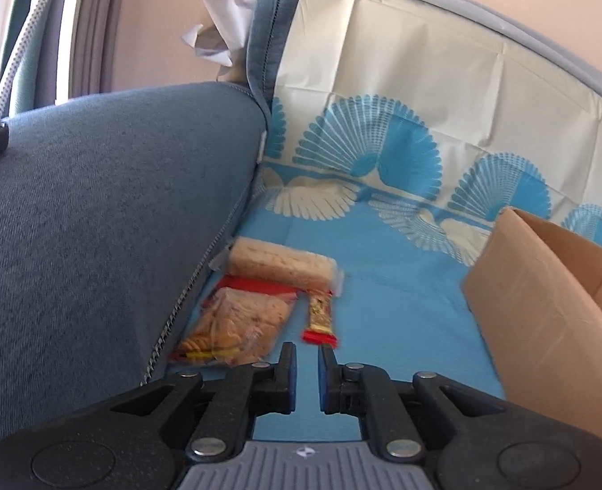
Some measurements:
Prompt: What's the depth of the pale wafer pack near (x=285, y=264) in this frame? No need to be exact.
Response: 33cm

Prompt: Distance between the cardboard box near (x=554, y=324) and the small red-ended bar near (x=321, y=320) please
No need to be exact.
Response: 21cm

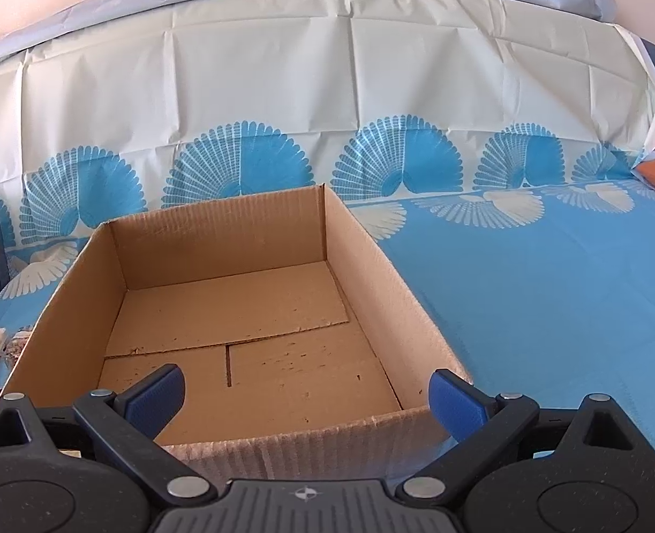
Prompt: What's the depth of the patterned cover near (x=579, y=304) in this frame? No need to be exact.
Response: 43cm

Prompt: Distance between the patterned cover near (x=579, y=304) and the point at (x=108, y=37) please
No need to be exact.
Response: 85cm

